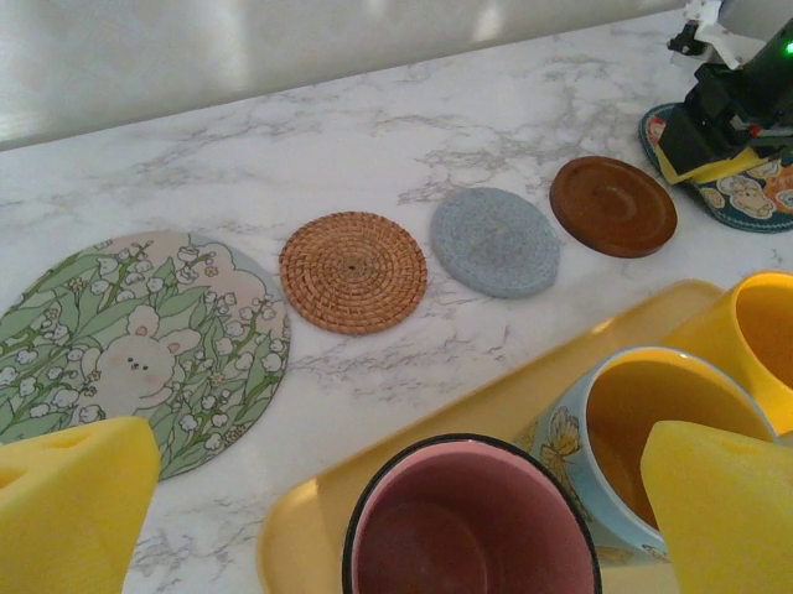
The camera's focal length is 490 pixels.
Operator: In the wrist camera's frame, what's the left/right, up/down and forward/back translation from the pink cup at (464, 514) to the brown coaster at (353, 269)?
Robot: left: 6.7 centimeters, up: 13.6 centimeters, forward: 9.8 centimeters
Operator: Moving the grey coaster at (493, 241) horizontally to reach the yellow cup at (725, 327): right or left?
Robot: right
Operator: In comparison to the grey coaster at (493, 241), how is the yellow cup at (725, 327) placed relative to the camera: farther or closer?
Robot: closer
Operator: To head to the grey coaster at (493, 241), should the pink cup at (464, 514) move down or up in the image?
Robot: up
